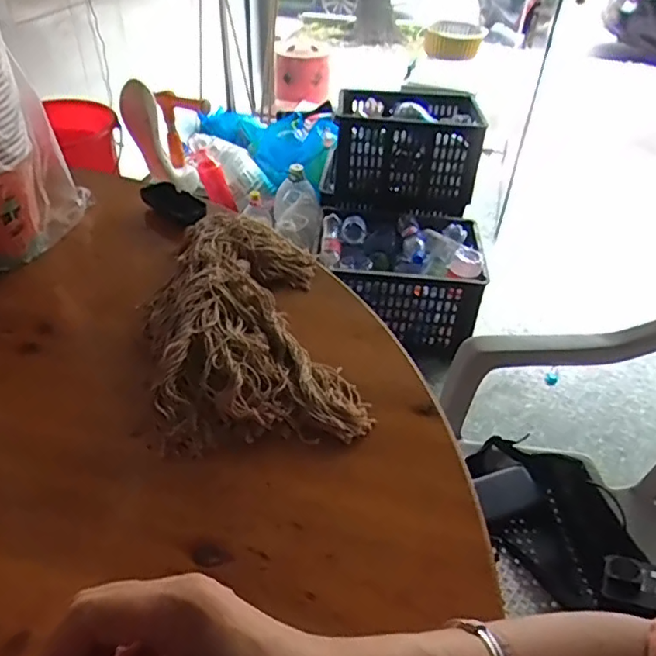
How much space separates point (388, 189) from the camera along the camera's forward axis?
178.9 centimetres

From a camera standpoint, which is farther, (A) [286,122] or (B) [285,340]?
(A) [286,122]

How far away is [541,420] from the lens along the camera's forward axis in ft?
5.108

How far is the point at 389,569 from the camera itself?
452 millimetres

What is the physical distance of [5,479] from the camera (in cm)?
49.9

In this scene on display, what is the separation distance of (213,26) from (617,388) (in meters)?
2.061

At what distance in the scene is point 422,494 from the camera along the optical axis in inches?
19.75

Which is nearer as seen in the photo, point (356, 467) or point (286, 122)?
point (356, 467)

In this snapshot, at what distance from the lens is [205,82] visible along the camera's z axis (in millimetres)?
2456

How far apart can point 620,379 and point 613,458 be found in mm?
284

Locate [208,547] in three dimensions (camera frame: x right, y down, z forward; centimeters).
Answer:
(-9.5, 17.5, 45.9)

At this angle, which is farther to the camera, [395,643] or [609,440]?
[609,440]

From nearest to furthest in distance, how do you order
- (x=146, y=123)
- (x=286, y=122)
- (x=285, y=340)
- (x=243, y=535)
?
(x=243, y=535) → (x=285, y=340) → (x=146, y=123) → (x=286, y=122)

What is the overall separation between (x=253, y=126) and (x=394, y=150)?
3.263 ft

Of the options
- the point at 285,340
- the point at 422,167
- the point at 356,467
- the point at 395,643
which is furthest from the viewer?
the point at 422,167

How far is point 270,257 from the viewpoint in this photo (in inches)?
28.64

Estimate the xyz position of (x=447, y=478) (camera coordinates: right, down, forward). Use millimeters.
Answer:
(107, 134, 513)

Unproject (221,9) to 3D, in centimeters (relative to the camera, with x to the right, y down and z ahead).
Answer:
(-44.0, -131.5, 237.8)

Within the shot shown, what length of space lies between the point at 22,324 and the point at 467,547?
53.8cm

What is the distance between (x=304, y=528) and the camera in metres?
0.472

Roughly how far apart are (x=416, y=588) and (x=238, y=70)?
102.48 inches

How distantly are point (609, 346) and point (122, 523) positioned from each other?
74.7 centimetres

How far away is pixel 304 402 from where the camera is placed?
552 mm
